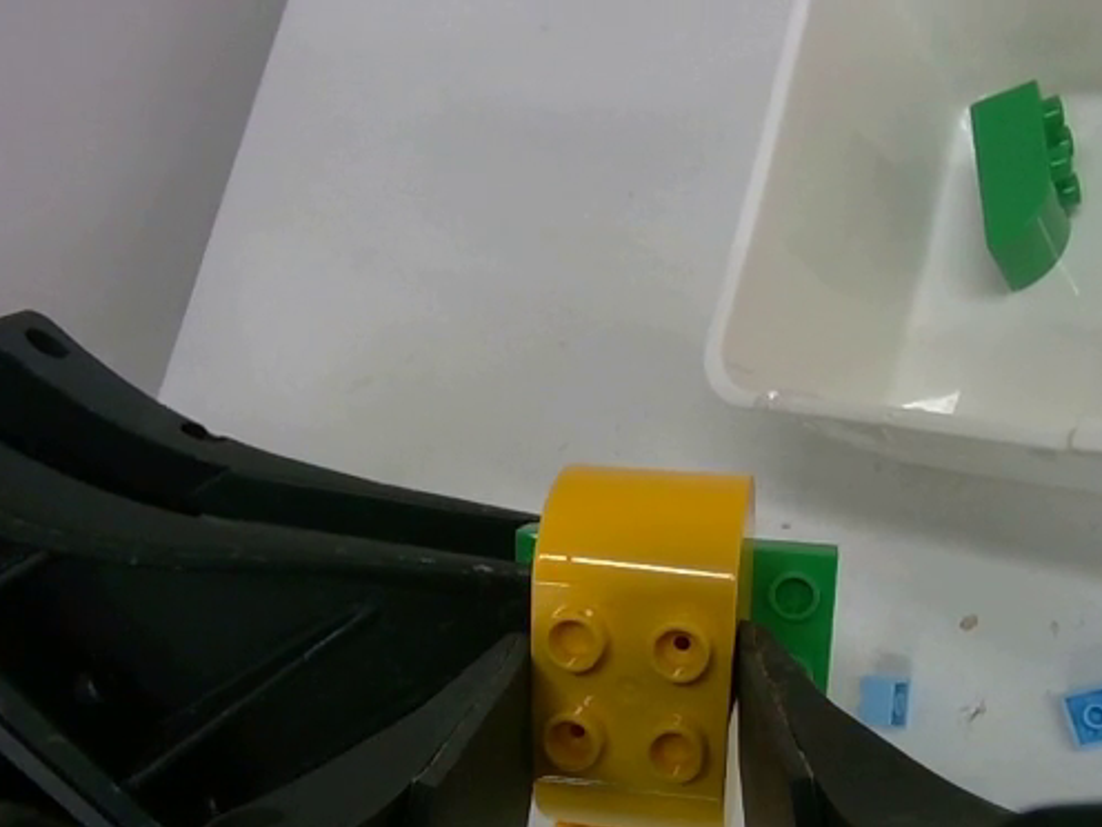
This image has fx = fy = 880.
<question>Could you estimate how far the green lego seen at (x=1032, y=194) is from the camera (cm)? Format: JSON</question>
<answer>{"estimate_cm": 24.1}</answer>
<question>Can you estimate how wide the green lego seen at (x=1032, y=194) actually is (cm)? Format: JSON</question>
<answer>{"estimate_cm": 2.8}</answer>
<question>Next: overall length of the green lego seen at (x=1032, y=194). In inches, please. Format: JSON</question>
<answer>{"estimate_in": 2.1}</answer>
